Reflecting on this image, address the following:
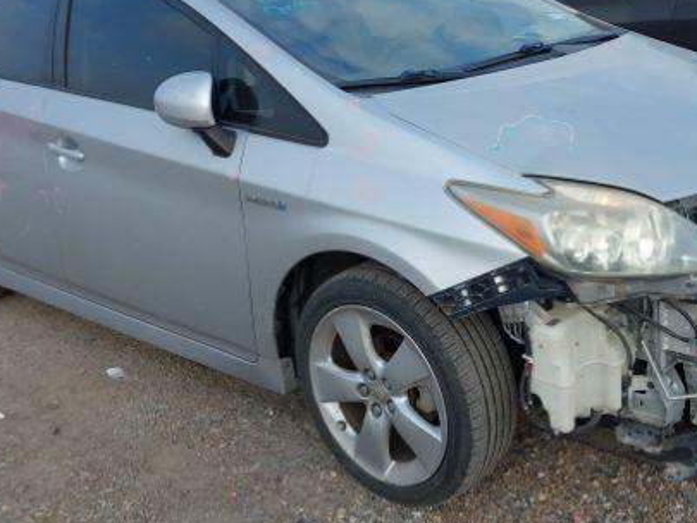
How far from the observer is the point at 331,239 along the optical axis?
2750mm

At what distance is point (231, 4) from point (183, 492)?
1630 mm

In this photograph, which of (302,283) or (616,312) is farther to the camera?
(302,283)

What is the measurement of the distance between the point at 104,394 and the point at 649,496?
7.14 feet

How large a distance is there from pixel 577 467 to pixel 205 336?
4.40 ft

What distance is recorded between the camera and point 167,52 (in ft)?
10.8

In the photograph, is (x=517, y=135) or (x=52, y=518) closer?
(x=517, y=135)

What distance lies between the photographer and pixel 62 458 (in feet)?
11.5

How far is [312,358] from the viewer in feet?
9.85

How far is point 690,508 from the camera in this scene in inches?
110

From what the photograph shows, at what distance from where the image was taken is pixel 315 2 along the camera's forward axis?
10.8ft

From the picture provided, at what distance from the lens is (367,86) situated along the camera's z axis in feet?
9.45

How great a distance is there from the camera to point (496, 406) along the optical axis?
265cm

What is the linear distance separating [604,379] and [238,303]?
4.06 feet

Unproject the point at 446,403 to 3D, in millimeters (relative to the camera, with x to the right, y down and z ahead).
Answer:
(273, 393, 2641)

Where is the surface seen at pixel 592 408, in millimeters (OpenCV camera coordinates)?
(672, 405, 2592)

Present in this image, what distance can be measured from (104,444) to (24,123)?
1.31m

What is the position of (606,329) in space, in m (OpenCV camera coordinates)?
(0.69, 0.18, 2.51)

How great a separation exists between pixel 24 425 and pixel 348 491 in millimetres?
1416

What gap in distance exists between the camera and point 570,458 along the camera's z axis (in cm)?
311

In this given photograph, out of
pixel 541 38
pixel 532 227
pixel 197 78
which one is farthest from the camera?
pixel 541 38

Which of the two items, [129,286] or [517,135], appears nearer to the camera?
[517,135]

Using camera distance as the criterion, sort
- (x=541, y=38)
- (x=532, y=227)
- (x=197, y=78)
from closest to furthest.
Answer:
(x=532, y=227) < (x=197, y=78) < (x=541, y=38)
